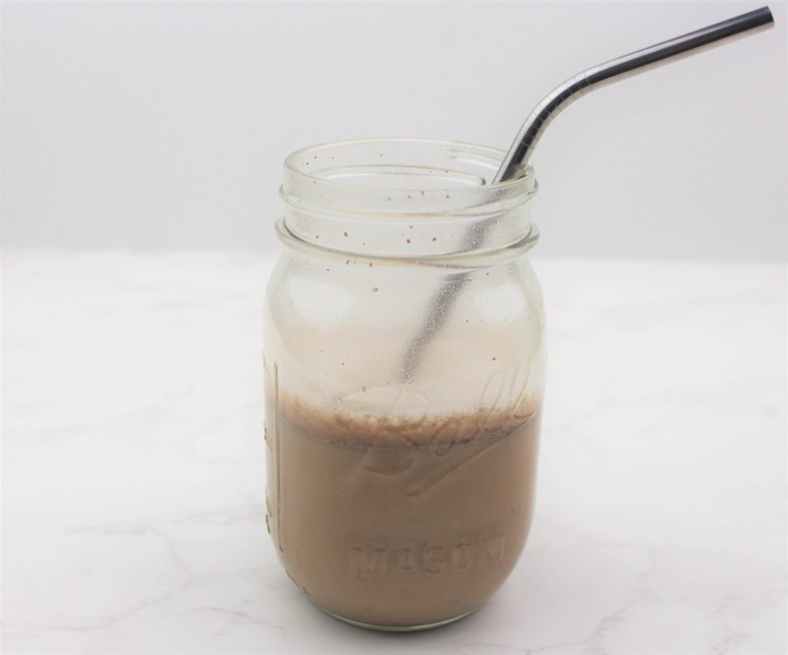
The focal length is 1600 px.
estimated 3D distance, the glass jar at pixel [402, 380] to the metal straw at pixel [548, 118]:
3.3 inches
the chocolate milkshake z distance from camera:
17.7 inches
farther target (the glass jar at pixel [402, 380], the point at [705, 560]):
The point at [705, 560]
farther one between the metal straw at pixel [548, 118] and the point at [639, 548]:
The point at [639, 548]
